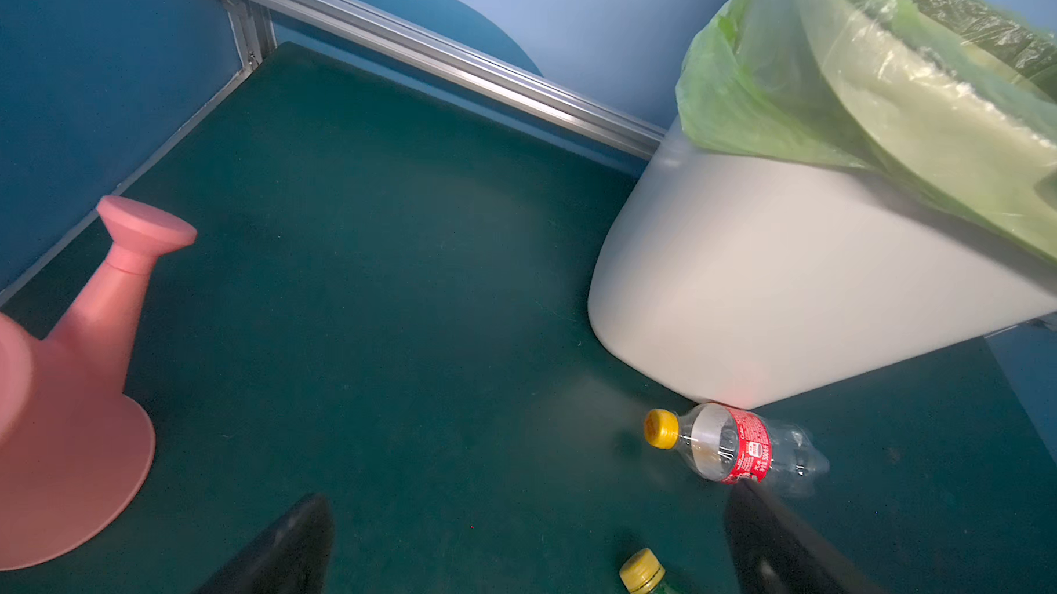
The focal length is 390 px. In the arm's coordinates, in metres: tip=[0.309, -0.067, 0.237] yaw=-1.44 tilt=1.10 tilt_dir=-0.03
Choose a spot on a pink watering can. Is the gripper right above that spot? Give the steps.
Pink watering can: at (64, 410)
Spot straight below the gripper: (417, 544)
Gap right in the picture ≈ -0.182 m
Gap up in the picture ≈ 0.046 m
Picture right, in the arm's axes = (cos(yaw), sin(yaw)) = (cos(-1.44), sin(-1.44)) = (0.130, -0.991)
Picture up, in the arm's axes = (-sin(yaw), cos(yaw)) = (0.991, 0.130)
Move = gap right × picture right + gap up × picture up = -0.182 × (0.130, -0.991) + 0.046 × (0.991, 0.130) = (0.022, 0.186) m
Target = tip + move = (0.309, -0.067) + (0.022, 0.186) = (0.331, 0.119) m
Distance to move = √(0.022² + 0.186²) = 0.187 m
Lined up (within 0.02 m)? 0.187 ≥ 0.02, so no
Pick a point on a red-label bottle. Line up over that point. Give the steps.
Red-label bottle: at (736, 449)
Spot straight below the gripper: (417, 544)
Gap right in the picture ≈ 0.239 m
Gap up in the picture ≈ 0.060 m
Picture right, in the arm's axes = (cos(yaw), sin(yaw)) = (cos(-1.44), sin(-1.44)) = (0.130, -0.991)
Picture up, in the arm's axes = (-sin(yaw), cos(yaw)) = (0.991, 0.130)
Move = gap right × picture right + gap up × picture up = 0.239 × (0.130, -0.991) + 0.060 × (0.991, 0.130) = (0.091, -0.229) m
Target = tip + move = (0.309, -0.067) + (0.091, -0.229) = (0.400, -0.296) m
Distance to move = √(0.091² + (-0.229)²) = 0.246 m
Lined up before moving (within 0.02 m)? 0.246 ≥ 0.02, so no
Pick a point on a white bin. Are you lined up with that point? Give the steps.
White bin: at (756, 290)
Spot straight below the gripper: (417, 544)
Gap right in the picture ≈ 0.177 m
Gap up in the picture ≈ 0.122 m
Picture right, in the arm's axes = (cos(yaw), sin(yaw)) = (cos(-1.44), sin(-1.44)) = (0.130, -0.991)
Picture up, in the arm's axes = (-sin(yaw), cos(yaw)) = (0.991, 0.130)
Move = gap right × picture right + gap up × picture up = 0.177 × (0.130, -0.991) + 0.122 × (0.991, 0.130) = (0.144, -0.160) m
Target = tip + move = (0.309, -0.067) + (0.144, -0.160) = (0.453, -0.227) m
Distance to move = √(0.144² + (-0.160)²) = 0.215 m
Lined up (within 0.02 m)? 0.215 ≥ 0.02, so no
